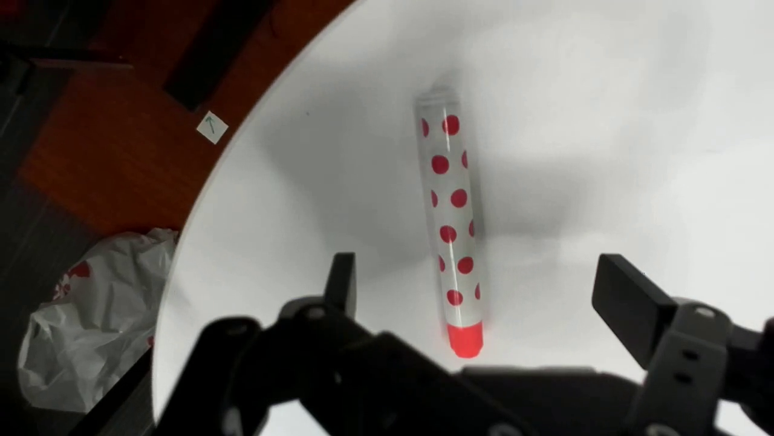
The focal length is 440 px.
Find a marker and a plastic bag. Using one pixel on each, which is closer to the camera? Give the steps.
Marker: pixel (452, 224), depth: about 20.2 cm
Plastic bag: pixel (103, 327), depth: about 83.2 cm
Comparison: 20.2 < 83.2
Answer: marker
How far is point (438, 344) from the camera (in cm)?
23.1
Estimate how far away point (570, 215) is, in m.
0.205
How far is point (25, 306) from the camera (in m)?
1.136
